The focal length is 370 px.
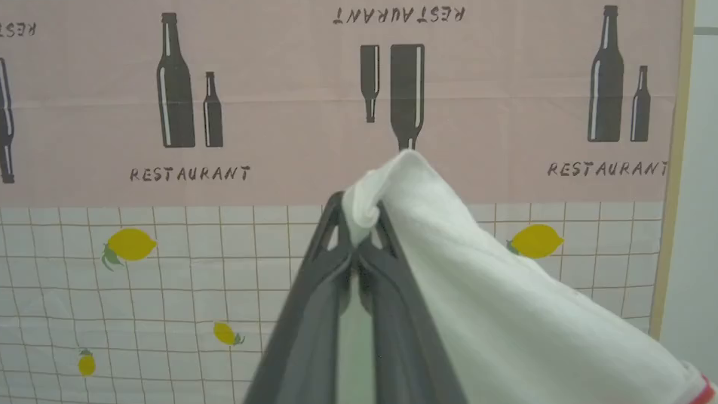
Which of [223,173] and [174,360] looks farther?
[174,360]

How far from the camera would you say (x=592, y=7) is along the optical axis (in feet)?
1.599

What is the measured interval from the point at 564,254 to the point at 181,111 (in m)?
0.587

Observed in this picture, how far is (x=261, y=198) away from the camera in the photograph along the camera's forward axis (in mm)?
524

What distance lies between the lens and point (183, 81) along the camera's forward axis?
0.485 m

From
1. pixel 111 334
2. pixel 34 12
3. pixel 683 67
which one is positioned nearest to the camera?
pixel 34 12

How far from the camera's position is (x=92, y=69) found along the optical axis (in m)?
0.476

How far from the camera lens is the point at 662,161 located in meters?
0.533

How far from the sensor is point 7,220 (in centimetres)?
52.1

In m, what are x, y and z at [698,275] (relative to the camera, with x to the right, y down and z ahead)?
(0.647, 0.140, 0.721)

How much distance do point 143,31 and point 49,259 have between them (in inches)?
14.85

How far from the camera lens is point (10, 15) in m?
0.456

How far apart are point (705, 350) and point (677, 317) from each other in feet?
0.329

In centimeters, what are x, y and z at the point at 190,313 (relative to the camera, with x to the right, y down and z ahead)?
(-25.9, 17.1, 55.8)

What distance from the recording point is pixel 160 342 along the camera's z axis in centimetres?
56.8

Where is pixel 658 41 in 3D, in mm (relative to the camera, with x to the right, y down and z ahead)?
(411, -221, 500)

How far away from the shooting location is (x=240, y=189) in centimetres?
52.0

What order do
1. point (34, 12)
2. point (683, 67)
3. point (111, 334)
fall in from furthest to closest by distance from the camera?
point (111, 334)
point (683, 67)
point (34, 12)

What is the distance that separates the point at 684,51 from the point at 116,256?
868 millimetres

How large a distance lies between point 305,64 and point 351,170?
6.22 inches

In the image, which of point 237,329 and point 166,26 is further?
point 237,329

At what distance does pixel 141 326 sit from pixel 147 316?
0.021m
